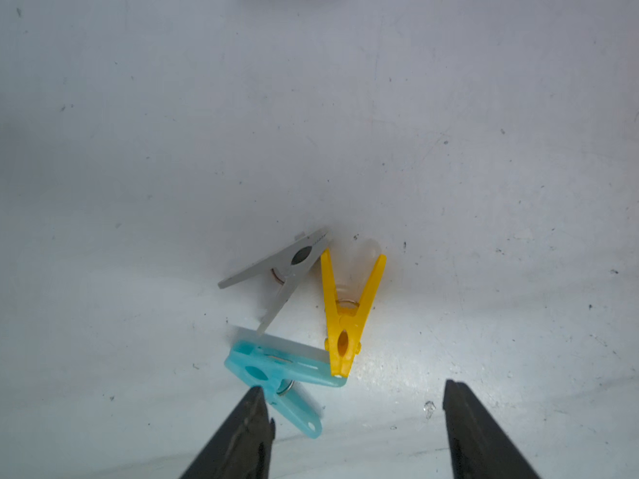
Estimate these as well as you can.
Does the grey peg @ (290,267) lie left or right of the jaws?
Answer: left
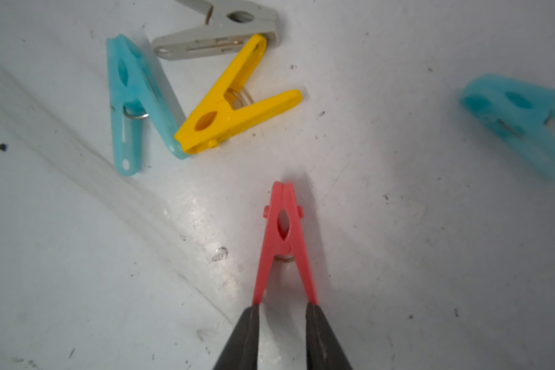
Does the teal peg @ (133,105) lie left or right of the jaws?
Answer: left
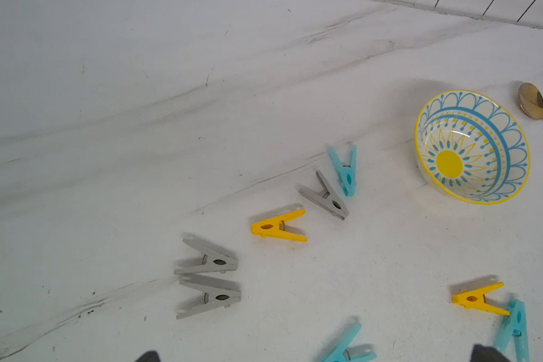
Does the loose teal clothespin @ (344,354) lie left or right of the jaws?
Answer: right
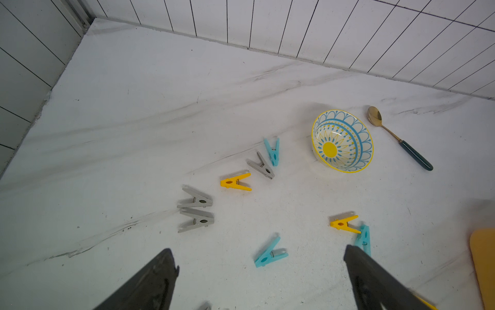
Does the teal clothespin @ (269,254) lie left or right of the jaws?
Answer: right
